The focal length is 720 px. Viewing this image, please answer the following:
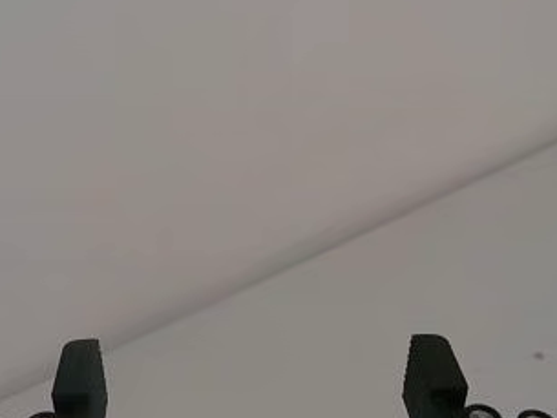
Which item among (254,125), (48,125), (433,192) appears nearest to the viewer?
(48,125)

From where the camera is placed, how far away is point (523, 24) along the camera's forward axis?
0.481 m

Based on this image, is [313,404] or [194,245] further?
[194,245]

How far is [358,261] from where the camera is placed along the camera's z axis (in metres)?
0.417

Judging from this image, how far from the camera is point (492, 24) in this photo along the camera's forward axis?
0.465 m

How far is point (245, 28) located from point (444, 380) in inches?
9.63

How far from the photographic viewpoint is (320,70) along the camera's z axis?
1.294 ft

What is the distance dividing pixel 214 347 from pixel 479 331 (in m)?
0.130

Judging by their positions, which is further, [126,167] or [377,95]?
[377,95]

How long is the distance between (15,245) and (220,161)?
112 millimetres

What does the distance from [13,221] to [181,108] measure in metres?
0.096

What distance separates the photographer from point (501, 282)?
1.285ft

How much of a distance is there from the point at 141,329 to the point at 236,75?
0.138 meters

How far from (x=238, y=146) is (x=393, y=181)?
126 millimetres

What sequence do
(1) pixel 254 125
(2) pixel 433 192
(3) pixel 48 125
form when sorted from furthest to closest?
(2) pixel 433 192
(1) pixel 254 125
(3) pixel 48 125

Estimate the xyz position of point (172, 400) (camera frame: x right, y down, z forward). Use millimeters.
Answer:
(-48, 87, 319)

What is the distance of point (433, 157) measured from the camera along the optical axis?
475 mm

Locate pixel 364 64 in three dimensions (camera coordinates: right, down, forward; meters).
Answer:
(0.047, -0.079, 0.413)

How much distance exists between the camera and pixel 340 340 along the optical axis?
0.352 meters

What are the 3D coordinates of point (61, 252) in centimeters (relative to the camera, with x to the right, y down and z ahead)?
(-10.3, 2.1, 33.3)

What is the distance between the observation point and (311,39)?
0.383 m

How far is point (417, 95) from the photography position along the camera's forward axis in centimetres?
44.7
